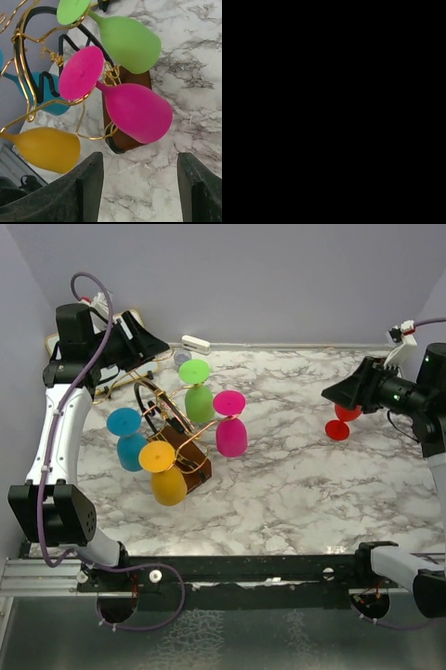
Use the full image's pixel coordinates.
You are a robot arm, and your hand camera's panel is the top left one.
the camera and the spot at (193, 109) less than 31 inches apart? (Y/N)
Y
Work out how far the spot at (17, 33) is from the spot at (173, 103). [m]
That's roughly 0.315 metres.
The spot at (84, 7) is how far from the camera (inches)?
The camera is 15.2 inches from the spot at (84, 7).
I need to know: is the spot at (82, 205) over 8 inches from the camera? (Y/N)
N
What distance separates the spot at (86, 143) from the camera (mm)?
Estimated at 698 millimetres.
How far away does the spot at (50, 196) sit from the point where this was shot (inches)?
Around 3.5 inches.
